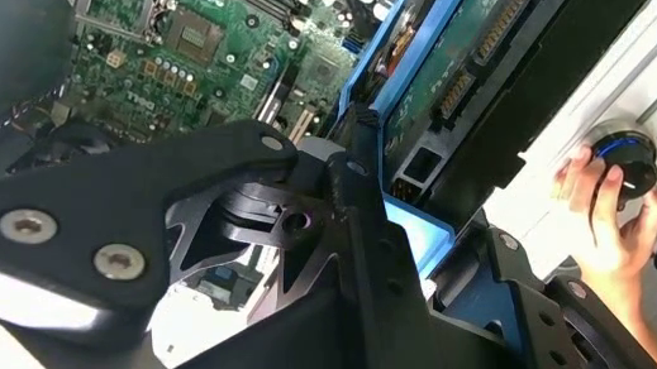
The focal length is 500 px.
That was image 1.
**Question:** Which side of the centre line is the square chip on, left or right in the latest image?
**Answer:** Left.

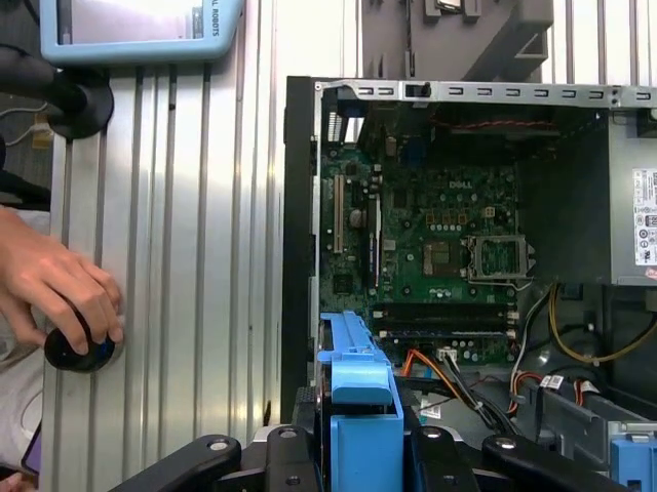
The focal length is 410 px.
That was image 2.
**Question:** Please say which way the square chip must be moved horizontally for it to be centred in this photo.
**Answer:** Left.

